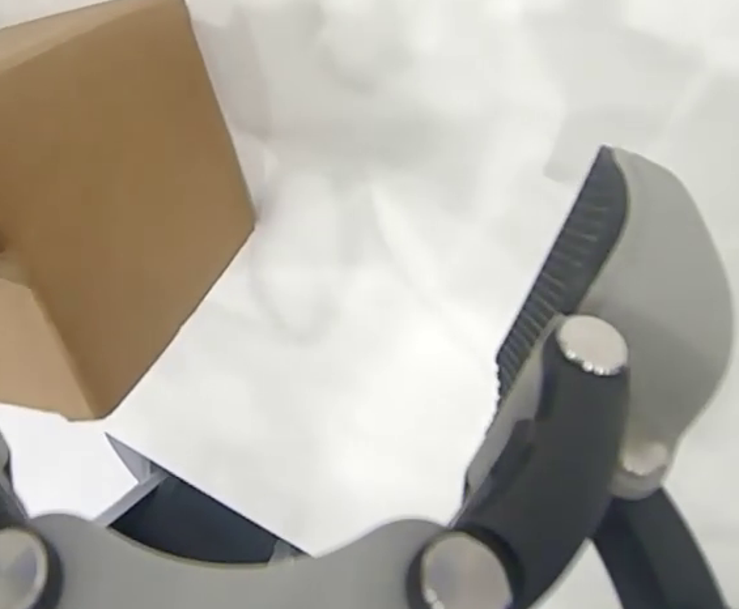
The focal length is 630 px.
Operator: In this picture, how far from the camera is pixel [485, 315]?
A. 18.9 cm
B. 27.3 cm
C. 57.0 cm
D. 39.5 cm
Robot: A.
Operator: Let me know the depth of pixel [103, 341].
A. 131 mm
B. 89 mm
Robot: A.
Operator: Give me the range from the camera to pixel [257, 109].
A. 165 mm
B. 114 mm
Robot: A.
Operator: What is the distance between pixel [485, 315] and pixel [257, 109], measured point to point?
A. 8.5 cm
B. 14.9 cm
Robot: A.
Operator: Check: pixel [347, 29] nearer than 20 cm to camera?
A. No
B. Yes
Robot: B.
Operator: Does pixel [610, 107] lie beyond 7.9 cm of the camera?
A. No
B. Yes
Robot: B.
